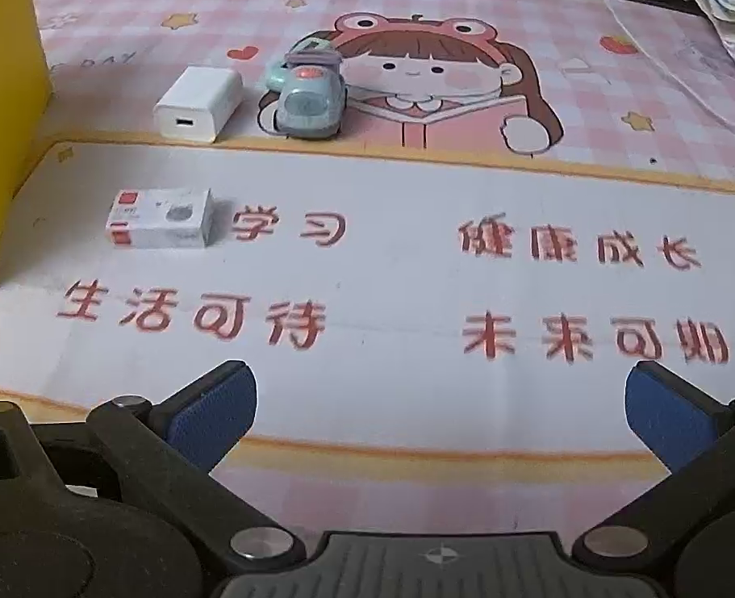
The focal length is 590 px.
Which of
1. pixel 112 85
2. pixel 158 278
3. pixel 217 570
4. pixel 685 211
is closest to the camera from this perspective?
pixel 217 570

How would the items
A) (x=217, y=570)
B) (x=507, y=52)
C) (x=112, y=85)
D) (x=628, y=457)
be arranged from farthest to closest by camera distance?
(x=507, y=52) > (x=112, y=85) > (x=628, y=457) > (x=217, y=570)

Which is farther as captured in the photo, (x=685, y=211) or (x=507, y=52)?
(x=507, y=52)

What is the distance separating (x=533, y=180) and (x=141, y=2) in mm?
442

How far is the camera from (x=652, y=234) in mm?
321

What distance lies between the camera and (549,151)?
37.1 cm

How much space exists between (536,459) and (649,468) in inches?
1.97

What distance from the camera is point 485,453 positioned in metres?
0.237

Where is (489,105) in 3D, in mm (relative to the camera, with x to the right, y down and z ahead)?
(85, -137, 406)

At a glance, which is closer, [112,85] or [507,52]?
[112,85]

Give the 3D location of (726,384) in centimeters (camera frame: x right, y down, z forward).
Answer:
(17.1, 4.6, 25.3)

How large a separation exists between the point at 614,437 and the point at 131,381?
0.212 m

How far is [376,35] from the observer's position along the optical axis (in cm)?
47.4

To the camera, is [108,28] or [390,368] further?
[108,28]

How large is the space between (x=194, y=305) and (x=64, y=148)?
0.586ft

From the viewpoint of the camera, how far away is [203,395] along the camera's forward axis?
11.4 cm

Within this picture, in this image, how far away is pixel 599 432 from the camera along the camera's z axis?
0.241 meters

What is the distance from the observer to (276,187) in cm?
34.1

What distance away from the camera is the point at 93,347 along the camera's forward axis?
0.265 metres

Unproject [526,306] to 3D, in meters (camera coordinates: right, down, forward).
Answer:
(0.077, 0.004, 0.287)

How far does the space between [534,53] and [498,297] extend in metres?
0.281

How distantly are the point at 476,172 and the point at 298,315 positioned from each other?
0.148 meters

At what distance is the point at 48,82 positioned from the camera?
0.405 m
